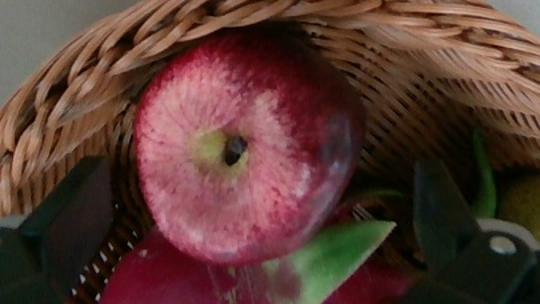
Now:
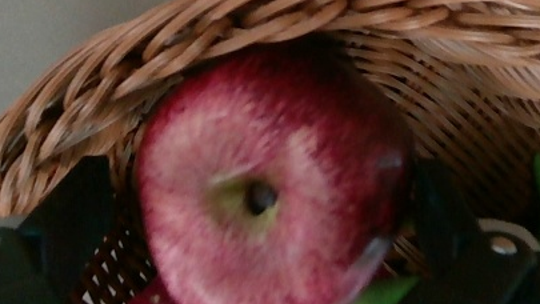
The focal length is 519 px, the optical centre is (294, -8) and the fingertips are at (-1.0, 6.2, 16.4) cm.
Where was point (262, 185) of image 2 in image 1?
[234, 137]
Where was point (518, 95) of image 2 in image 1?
[453, 76]
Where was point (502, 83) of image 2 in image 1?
[438, 65]
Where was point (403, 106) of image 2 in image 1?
[358, 88]
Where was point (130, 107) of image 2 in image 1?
[120, 89]
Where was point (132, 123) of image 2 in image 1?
[121, 105]
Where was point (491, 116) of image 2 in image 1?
[435, 97]
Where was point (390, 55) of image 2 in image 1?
[345, 43]
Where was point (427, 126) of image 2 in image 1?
[379, 106]
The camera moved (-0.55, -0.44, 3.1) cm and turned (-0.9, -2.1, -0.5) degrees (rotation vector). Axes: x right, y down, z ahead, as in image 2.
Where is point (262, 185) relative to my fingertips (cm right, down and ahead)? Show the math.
In image 1: (234, 137)
Lens distortion: small
Corrected for the turn = (234, 137) rotated by (0.9, 2.1, 0.5) degrees = (252, 127)
Shift in y = 127 - 185 = -58 px
Pixels from centre = 127 - (-8) = 135 px
Depth = (focal length × move down - pixels from centre × move ahead) / shift = (519 × (-0.44) - 135 × 3.1) / (-58) = (-228.36 - 418.5) / (-58) = -646.86 / (-58) = 11.2 cm
Right of the camera = (x - centre x) × depth / focal length = (262 - 294) × 11.2 / 519 = -0.7 cm
Down from the camera = (y - centre y) × depth / focal length = (185 - (-8)) × 11.2 / 519 = 4.2 cm
From the fingertips = (right, down, depth) - fingertips = (-0.7, 4.2, 11.2) - (-1.0, 6.2, 16.4) = (0.3, -2.0, -5.2) cm
If I closed now, would that point be between the fingertips? no
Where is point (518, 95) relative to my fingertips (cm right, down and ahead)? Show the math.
In image 1: (453, 76)
Lens distortion: small
Corrected for the turn = (453, 76) rotated by (0.9, 2.1, 0.5) degrees = (473, 70)
Shift in x = 473 - 518 = -45 px
Pixels from centre = 473 - 294 = 179 px
Depth = (focal length × move right - pixels from centre × move ahead) / shift = (519 × (-0.55) - 179 × 3.1) / (-45) = (-285.45 - 554.9) / (-45) = -840.35 / (-45) = 18.7 cm
Right of the camera = (x - centre x) × depth / focal length = (518 - 294) × 18.7 / 519 = 8.1 cm
Down from the camera = (y - centre y) × depth / focal length = (95 - (-8)) × 18.7 / 519 = 3.7 cm
From the fingertips = (right, down, depth) - fingertips = (8.1, 3.7, 18.7) - (-1.0, 6.2, 16.4) = (9.1, -2.5, 2.3) cm
If I closed now, would that point be between the fingertips? no
